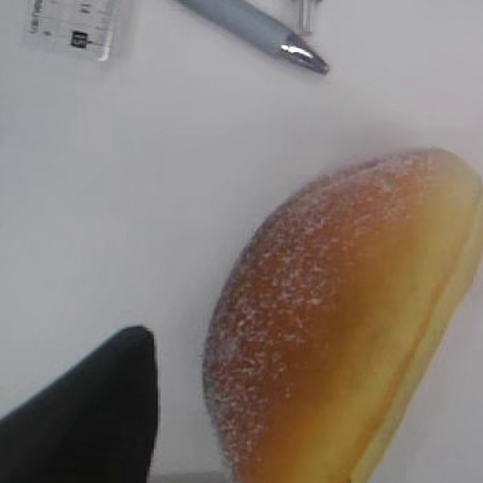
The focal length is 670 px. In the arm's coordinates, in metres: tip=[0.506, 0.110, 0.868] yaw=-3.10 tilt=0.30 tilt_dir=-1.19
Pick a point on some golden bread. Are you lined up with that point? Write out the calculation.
Golden bread: pixel (342, 327)
Spot straight below the gripper: (370, 306)
Gap right in the image: about -0.006 m
Gap up in the image: about -0.006 m
Image right, in the arm's axes = (cos(yaw), sin(yaw)) = (cos(-3.10), sin(-3.10)) = (-0.999, -0.042)
Image up, in the arm's axes = (-sin(yaw), cos(yaw)) = (0.042, -0.999)
Move = gap right * image right + gap up * image up = -0.006 * (-0.999, -0.042) + (-0.006) * (0.042, -0.999) = (0.006, 0.006) m
New position = tip + move = (0.506, 0.110) + (0.006, 0.006) = (0.512, 0.116) m
Distance to move = sqrt(0.006^2 + 0.006^2) = 0.008 m
Lined up (within 0.02 m)? 0.008 < 0.02, so yes
